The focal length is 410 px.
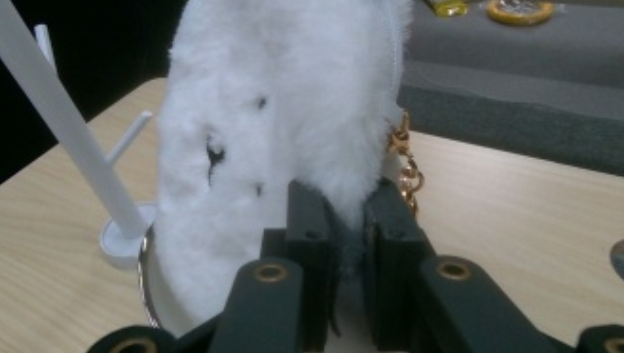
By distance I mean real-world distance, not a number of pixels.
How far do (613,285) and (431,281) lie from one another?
0.27 m

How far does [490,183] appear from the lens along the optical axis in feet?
1.12

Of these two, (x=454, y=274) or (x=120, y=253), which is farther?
(x=120, y=253)

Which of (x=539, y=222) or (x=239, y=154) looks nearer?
(x=239, y=154)

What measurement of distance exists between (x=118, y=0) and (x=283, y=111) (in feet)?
3.56

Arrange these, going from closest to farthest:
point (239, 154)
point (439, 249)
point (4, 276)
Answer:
point (239, 154), point (439, 249), point (4, 276)

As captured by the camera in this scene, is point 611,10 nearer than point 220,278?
No

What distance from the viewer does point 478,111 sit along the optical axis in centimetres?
145.8

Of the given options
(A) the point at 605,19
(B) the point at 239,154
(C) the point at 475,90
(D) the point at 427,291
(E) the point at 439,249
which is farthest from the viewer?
(A) the point at 605,19

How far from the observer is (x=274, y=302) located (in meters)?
0.06

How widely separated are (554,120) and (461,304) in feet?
5.07

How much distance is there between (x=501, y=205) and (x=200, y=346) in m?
0.31

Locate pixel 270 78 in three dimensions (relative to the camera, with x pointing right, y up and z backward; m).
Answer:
(-0.012, 0.028, -0.120)

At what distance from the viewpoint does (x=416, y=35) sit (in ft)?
6.24

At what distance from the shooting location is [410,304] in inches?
3.03

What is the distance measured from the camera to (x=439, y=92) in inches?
61.54

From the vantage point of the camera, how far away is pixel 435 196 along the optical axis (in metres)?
0.34

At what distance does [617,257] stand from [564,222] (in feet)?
0.13

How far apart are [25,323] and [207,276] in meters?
0.24

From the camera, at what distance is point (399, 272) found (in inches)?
3.04

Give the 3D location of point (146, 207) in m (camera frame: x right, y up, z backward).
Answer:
(-0.143, -0.027, -0.352)

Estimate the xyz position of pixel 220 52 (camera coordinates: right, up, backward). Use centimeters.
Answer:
(-3.0, 4.1, -13.5)

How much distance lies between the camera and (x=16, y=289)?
31.8cm
